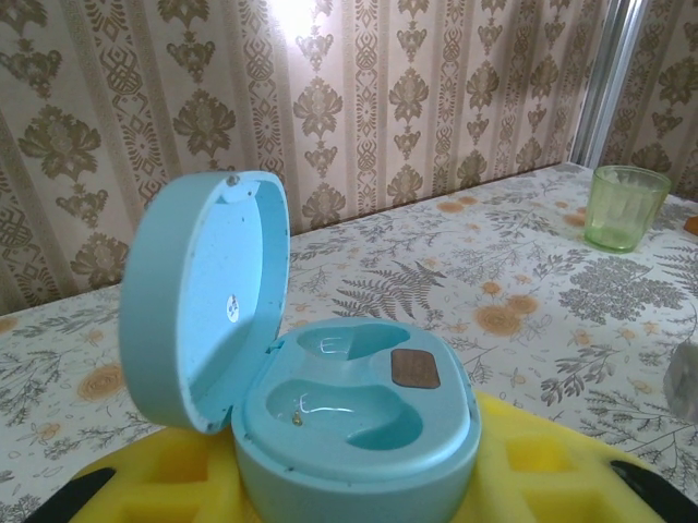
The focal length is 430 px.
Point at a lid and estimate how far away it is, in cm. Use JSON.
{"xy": [207, 266], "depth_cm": 7.4}
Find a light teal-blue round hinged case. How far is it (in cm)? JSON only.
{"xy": [352, 414], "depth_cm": 7.1}
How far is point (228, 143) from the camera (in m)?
0.501
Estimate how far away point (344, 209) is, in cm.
62.7
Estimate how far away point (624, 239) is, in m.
0.515
